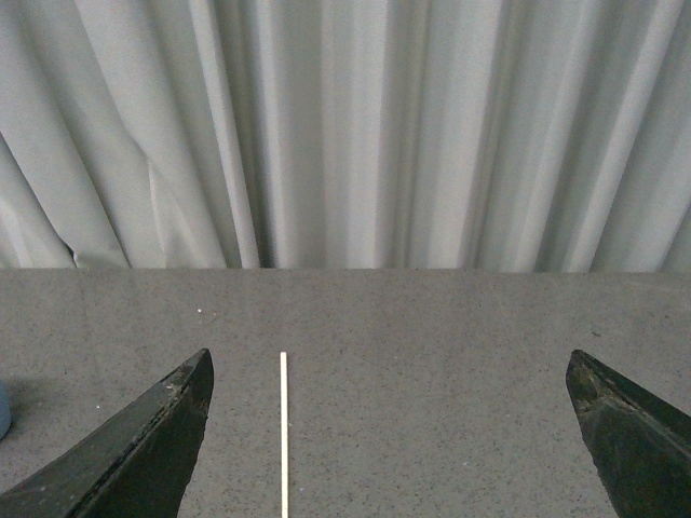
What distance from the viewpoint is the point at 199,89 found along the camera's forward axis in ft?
1.85

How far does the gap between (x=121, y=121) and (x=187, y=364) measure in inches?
23.70

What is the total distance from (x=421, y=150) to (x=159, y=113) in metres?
0.37

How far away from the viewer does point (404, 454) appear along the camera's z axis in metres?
0.40

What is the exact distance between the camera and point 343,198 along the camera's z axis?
0.67m

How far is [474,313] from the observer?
0.59 meters

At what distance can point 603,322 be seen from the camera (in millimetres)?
579

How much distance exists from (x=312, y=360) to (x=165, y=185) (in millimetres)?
335

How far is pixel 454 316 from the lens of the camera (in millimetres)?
585

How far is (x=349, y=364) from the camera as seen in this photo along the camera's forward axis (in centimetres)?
50.4

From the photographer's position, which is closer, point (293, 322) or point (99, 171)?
point (293, 322)

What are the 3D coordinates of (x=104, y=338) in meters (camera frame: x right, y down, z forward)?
(-0.306, 0.094, 0.541)

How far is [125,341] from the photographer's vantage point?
21.07 inches

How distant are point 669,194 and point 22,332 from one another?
3.005 ft

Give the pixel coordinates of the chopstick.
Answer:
[283, 431]

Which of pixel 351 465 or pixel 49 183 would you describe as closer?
pixel 351 465

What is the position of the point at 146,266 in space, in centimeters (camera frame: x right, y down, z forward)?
(-32.9, 0.3, 70.6)

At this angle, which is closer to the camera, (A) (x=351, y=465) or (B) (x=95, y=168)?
(A) (x=351, y=465)
